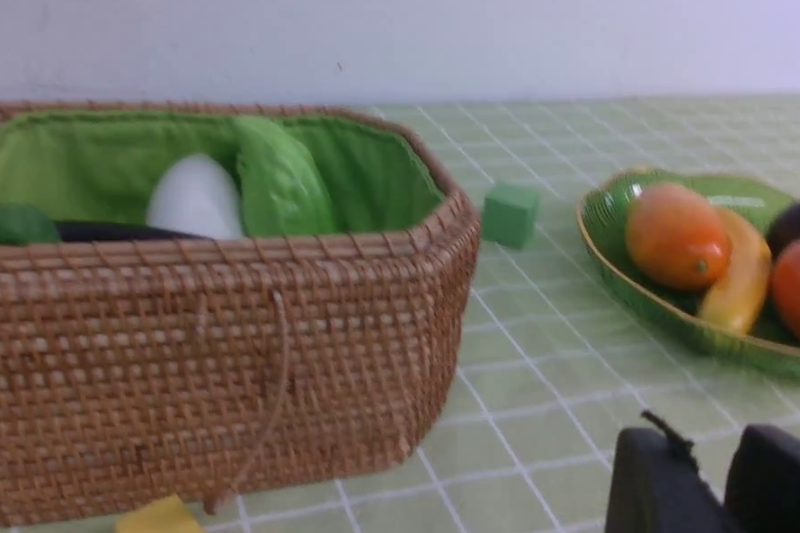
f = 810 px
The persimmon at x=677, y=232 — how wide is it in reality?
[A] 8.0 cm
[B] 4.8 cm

A

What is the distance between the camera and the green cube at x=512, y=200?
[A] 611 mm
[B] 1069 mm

A

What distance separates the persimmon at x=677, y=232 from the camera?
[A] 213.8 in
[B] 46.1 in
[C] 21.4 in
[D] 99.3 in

C

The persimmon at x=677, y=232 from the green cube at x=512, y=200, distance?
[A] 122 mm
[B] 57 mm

A

